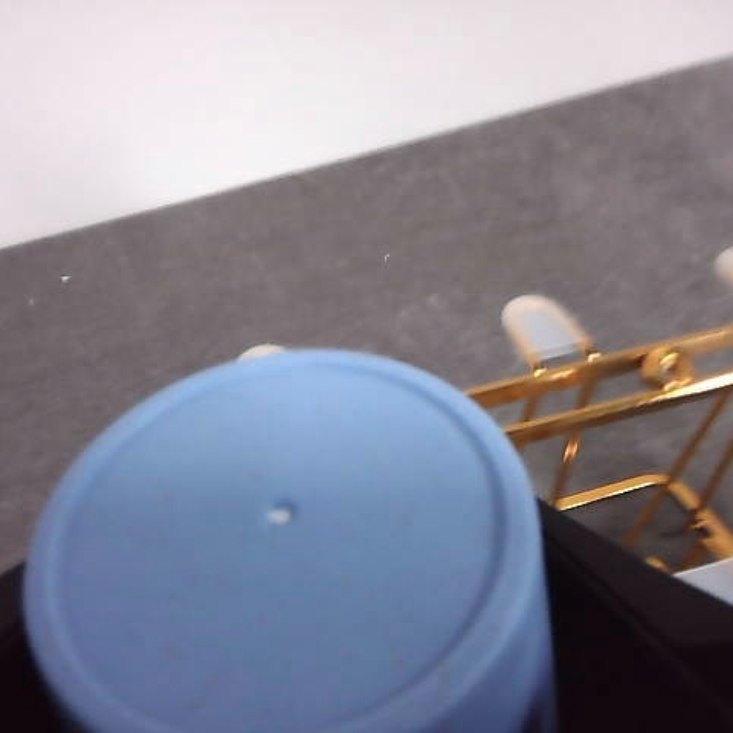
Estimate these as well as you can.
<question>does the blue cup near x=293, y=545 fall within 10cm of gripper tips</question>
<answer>yes</answer>
